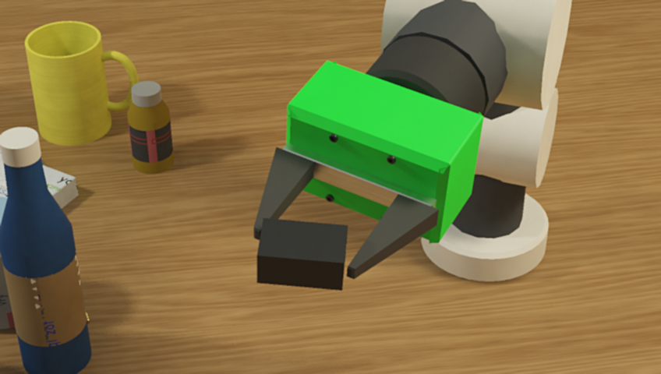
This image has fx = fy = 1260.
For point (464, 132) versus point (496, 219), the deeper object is point (496, 219).
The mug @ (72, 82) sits 133 centimeters from the camera.
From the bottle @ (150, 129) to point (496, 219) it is 37 centimeters.
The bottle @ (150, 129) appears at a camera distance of 129 centimeters.
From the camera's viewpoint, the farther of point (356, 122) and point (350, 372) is point (350, 372).
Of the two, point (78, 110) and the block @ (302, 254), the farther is point (78, 110).
